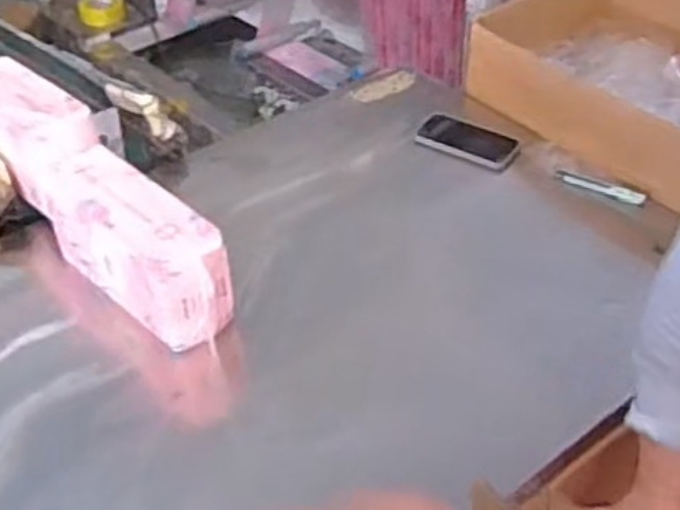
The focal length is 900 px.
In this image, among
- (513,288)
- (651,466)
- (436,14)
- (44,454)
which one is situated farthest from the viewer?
(436,14)

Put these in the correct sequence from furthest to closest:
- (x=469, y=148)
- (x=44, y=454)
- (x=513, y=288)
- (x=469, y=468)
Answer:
(x=469, y=148), (x=513, y=288), (x=469, y=468), (x=44, y=454)

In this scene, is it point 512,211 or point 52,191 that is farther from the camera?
point 512,211

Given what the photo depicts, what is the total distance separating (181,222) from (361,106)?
0.55 meters

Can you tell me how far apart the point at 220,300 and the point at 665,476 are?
512 mm

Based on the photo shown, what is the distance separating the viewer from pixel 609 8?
64.50 inches

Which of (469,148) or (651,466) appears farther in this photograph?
(469,148)

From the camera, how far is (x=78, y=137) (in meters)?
1.13

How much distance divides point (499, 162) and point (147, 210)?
543 millimetres

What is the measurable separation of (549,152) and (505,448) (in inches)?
18.27

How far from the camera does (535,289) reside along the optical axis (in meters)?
1.20

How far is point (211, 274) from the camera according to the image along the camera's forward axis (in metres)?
1.01

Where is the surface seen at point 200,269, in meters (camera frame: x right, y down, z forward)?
(-0.151, 0.016, 0.999)

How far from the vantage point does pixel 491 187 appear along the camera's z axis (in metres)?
1.30

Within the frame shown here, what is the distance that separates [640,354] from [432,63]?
5.332ft

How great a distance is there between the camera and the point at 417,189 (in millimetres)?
1325

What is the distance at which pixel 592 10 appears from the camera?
1652 mm

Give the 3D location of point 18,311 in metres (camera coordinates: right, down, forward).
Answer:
(-0.405, 0.072, 1.169)

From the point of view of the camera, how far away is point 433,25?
7.544ft

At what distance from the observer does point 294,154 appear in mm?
1416

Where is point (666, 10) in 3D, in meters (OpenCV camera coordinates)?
(0.580, -0.434, 1.571)

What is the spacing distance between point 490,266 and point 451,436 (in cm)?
25.2

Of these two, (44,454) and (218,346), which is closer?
(44,454)
